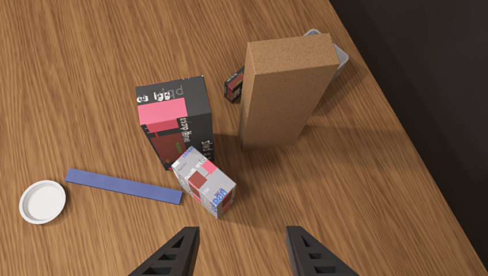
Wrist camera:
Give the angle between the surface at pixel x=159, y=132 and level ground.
Approximately 90 degrees.
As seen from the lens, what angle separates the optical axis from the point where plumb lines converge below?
Approximately 22 degrees.
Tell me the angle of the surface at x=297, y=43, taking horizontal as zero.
Approximately 0 degrees.
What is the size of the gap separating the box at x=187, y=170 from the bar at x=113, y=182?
Approximately 0.5 centimetres.
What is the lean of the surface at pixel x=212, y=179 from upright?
Approximately 90 degrees.
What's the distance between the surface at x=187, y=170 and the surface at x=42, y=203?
Approximately 23.9 centimetres.
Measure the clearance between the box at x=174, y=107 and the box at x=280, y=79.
Approximately 4.4 centimetres.
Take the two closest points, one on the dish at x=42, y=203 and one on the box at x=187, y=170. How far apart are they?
Approximately 16.1 centimetres.
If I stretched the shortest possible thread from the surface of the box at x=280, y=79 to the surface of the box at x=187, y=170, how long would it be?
Approximately 6.5 centimetres.
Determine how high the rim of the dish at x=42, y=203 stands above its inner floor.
Approximately 0.8 centimetres.
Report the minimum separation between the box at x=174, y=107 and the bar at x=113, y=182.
Approximately 2.7 centimetres.
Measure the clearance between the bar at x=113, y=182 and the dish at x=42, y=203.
Approximately 0.9 centimetres.
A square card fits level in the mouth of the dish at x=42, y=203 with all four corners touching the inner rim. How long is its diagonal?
Approximately 5.4 centimetres.
